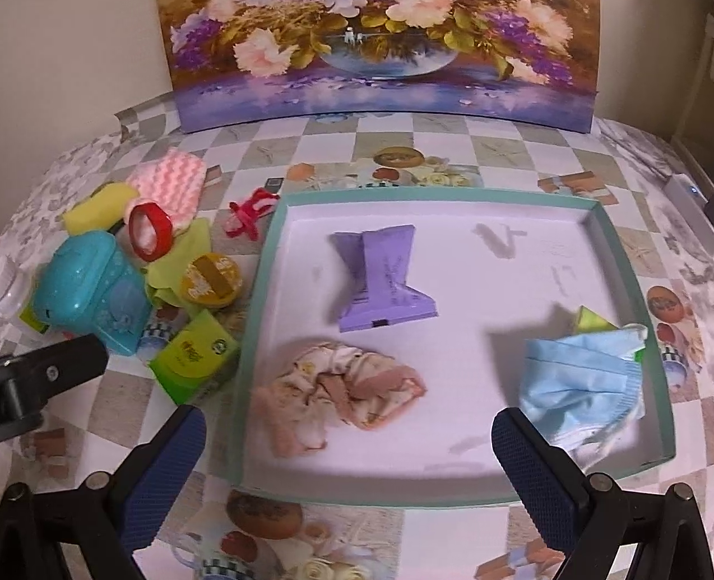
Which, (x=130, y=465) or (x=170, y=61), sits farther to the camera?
(x=170, y=61)

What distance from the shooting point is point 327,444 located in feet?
0.651

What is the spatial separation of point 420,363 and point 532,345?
0.075 meters

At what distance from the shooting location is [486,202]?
0.277 meters

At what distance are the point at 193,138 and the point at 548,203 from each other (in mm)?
468

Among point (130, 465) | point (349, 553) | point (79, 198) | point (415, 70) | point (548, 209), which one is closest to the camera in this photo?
point (130, 465)

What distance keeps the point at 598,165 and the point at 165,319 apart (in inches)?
19.56

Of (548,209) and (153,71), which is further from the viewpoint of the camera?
(153,71)

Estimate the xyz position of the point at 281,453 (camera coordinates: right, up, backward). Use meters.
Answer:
(-0.040, -0.086, -0.164)

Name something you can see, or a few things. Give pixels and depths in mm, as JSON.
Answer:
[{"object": "blue face mask", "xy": [581, 383], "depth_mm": 163}, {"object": "flower painting", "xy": [374, 18], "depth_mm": 319}, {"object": "crumpled pink cloth", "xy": [340, 394], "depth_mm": 190}, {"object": "purple tissue pack", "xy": [385, 279], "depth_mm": 213}, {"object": "green tissue pack", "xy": [197, 355], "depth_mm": 217}]

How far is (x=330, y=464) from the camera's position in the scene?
0.192m

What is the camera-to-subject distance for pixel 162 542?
163mm

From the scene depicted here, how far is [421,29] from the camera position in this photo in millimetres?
322

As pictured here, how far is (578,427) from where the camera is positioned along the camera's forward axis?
16.0cm

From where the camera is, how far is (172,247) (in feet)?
0.971

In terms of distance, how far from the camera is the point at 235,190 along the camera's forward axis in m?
0.345

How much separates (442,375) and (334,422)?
0.076 metres

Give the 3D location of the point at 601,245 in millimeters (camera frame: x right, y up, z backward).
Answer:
(223, 43, -255)
